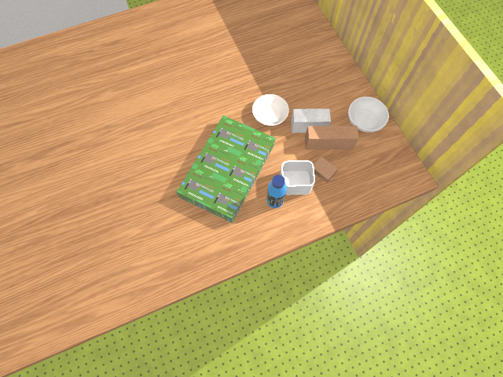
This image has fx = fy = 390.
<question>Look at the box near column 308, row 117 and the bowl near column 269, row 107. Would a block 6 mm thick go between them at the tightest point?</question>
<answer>yes</answer>
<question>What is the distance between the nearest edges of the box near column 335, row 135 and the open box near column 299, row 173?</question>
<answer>~63 mm</answer>
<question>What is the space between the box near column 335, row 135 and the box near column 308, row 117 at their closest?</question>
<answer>~14 mm</answer>
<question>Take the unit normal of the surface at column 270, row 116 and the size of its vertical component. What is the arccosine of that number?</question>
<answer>~0°</answer>
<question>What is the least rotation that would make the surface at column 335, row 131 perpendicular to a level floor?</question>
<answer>~90°</answer>
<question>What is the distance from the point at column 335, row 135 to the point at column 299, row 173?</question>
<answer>~139 mm</answer>
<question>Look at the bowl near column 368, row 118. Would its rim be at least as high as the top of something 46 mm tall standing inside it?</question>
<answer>no</answer>
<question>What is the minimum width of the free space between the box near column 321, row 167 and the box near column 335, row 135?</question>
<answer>~31 mm</answer>
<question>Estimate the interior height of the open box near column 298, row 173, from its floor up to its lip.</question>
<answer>~56 mm</answer>
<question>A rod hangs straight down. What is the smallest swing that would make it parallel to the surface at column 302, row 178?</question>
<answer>~90°</answer>
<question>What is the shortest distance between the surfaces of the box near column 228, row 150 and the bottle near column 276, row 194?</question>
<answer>~48 mm</answer>
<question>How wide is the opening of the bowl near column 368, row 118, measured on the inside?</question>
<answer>~106 mm</answer>
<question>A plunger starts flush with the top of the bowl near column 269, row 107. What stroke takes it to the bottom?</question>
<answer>~25 mm</answer>
